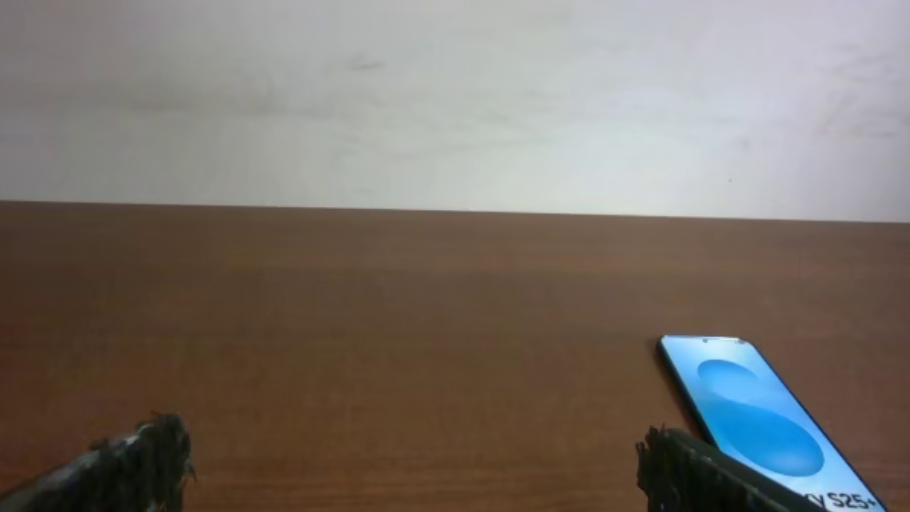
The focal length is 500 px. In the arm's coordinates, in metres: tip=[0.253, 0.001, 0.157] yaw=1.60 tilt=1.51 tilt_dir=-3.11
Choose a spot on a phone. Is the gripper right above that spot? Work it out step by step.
Phone: pixel (753, 419)
Going straight down, the gripper lands: below the image
Error right in the image ≈ 0.219 m
Error up in the image ≈ 0.168 m
Image right, in the arm's axes = (cos(yaw), sin(yaw)) = (cos(1.60), sin(1.60)) = (-0.029, 1.000)
Image up, in the arm's axes = (-sin(yaw), cos(yaw)) = (-1.000, -0.029)
Move = error right · image right + error up · image up = 0.219 · (-0.029, 1.000) + 0.168 · (-1.000, -0.029) = (-0.174, 0.214) m
Target = tip + move = (0.253, 0.001) + (-0.174, 0.214) = (0.079, 0.215) m
Distance to move = √((-0.174)² + 0.214²) = 0.276 m
Lined up (within 0.02 m)? 0.276 ≥ 0.02, so no
